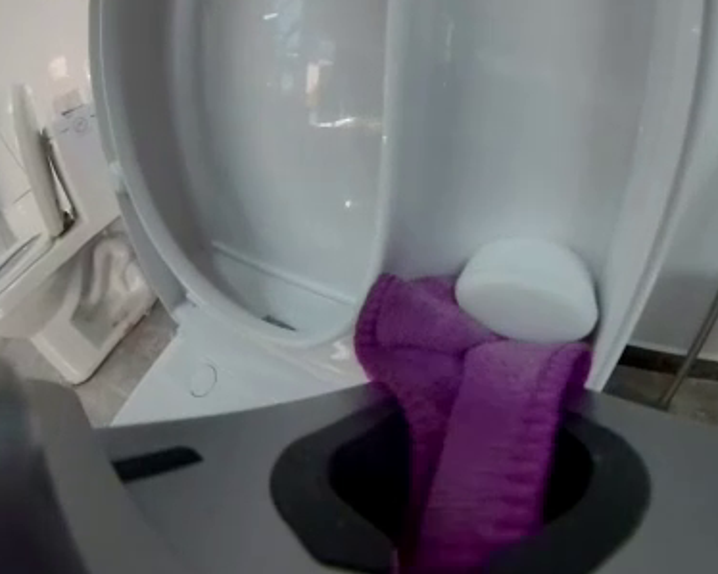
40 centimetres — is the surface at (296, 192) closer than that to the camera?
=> Yes
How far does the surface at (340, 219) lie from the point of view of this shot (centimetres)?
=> 20 centimetres from the camera.
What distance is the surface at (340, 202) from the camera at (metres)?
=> Roughly 0.19 metres from the viewpoint.
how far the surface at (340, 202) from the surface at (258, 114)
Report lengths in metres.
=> 0.09 metres or so.
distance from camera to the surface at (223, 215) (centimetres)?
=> About 29 centimetres from the camera.
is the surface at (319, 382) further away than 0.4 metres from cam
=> No
